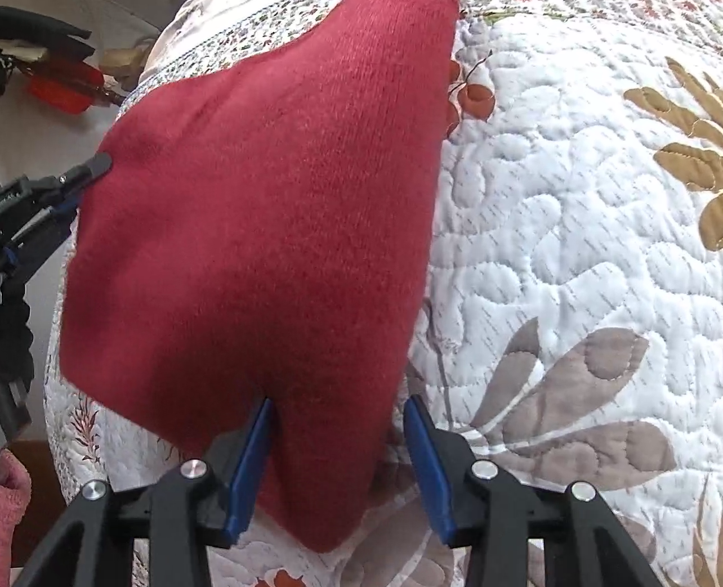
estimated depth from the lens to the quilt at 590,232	11 centimetres
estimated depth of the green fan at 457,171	not in this picture
